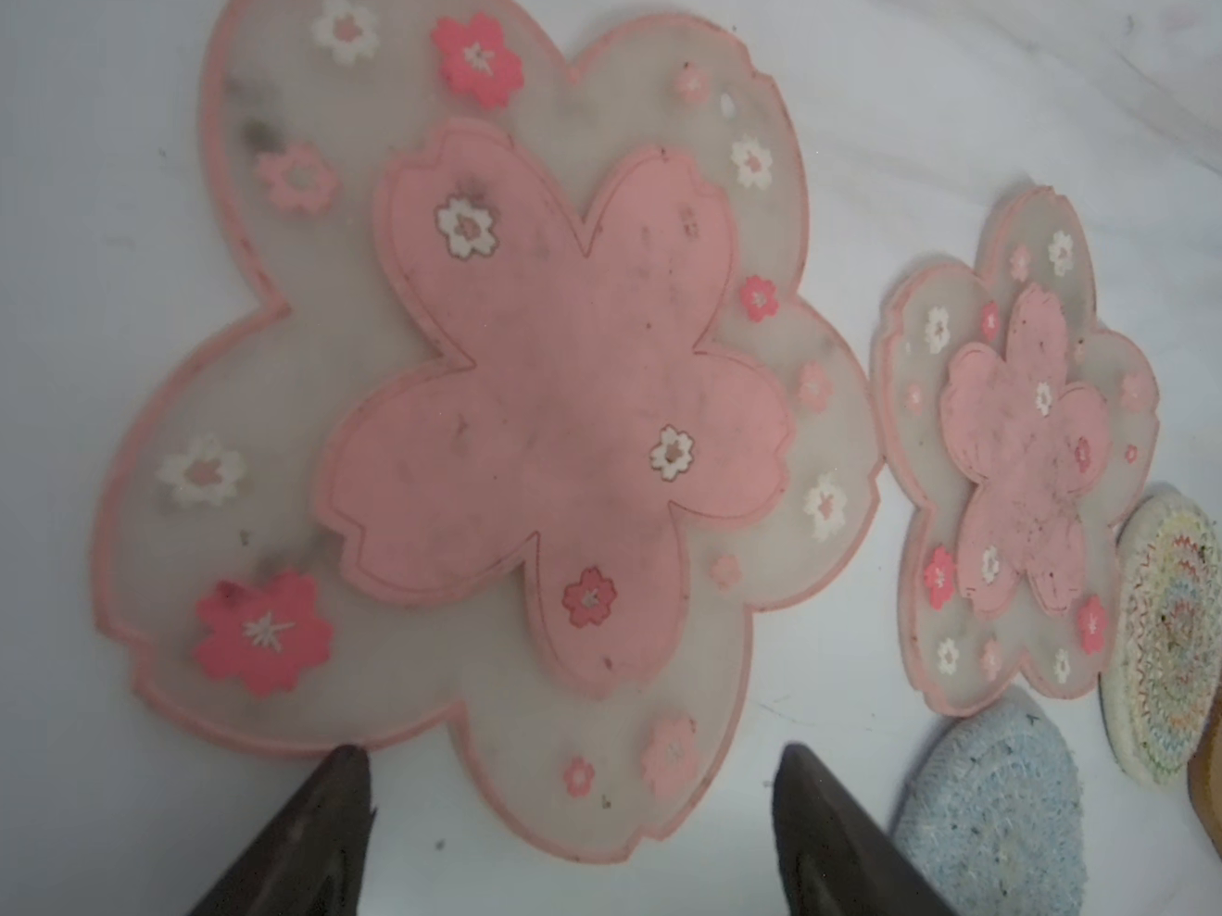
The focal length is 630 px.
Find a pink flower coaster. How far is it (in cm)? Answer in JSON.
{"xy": [472, 494], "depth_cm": 10.7}
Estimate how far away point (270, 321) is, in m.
0.09
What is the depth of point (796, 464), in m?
0.14
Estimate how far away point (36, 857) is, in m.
0.08
